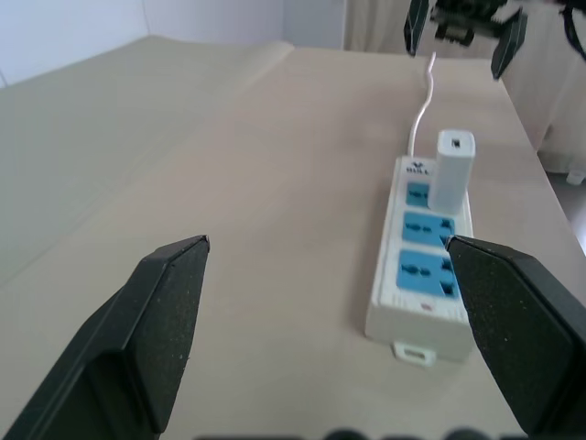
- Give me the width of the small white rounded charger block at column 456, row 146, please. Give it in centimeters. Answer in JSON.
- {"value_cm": 2.1}
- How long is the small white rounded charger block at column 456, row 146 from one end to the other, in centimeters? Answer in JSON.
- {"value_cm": 5.5}
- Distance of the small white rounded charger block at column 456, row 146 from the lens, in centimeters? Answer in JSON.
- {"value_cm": 22.6}
